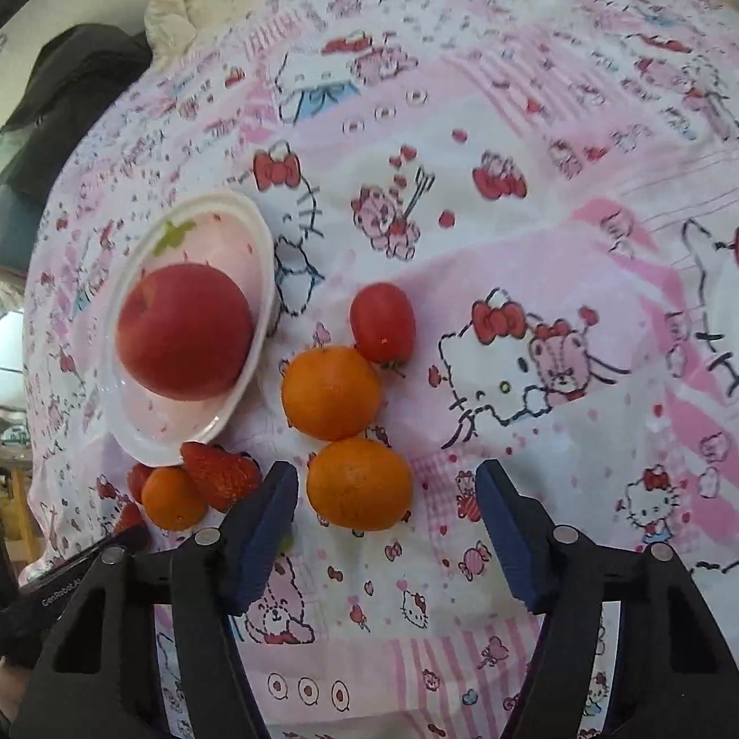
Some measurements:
The width of the small orange fruit seen at (357, 483) is 43 millimetres.
From the image, the width of the cherry tomato seen at (382, 322) is estimated at 27 millimetres.
In this photo, of the large peach seen at (187, 327) and the small orange fruit seen at (357, 483), the one closer to the camera is the small orange fruit.
Looking at the white plate seen at (231, 237) and the cherry tomato seen at (382, 322), the camera sits closer to the cherry tomato.
